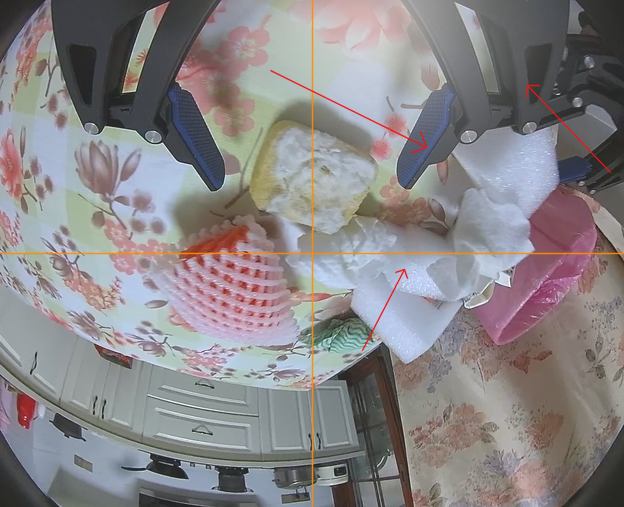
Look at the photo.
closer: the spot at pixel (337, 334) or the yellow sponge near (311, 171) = The yellow sponge near (311, 171)
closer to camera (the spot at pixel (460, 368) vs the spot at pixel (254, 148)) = The spot at pixel (254, 148)
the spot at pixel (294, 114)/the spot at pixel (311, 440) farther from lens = The spot at pixel (311, 440)
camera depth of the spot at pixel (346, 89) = 119 mm
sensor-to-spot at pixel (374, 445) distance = 1466 mm
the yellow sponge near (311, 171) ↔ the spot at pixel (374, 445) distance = 2223 mm
